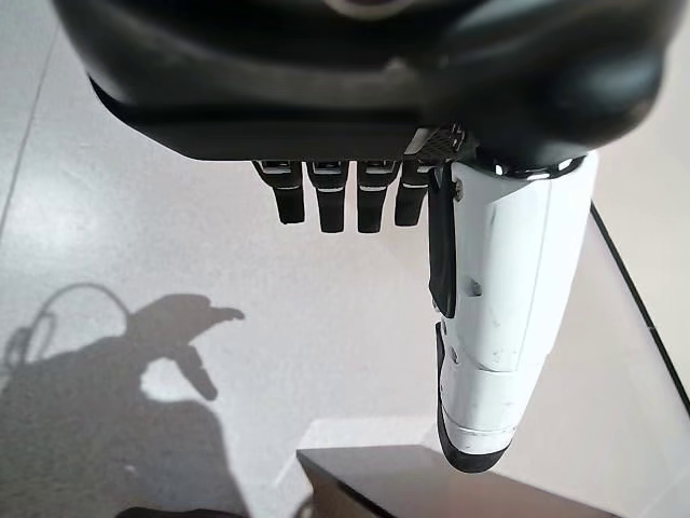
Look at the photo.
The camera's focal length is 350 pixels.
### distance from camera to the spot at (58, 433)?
about 452 millimeters

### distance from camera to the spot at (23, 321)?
about 476 millimeters

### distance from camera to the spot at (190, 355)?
about 560 millimeters

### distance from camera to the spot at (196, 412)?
about 535 millimeters

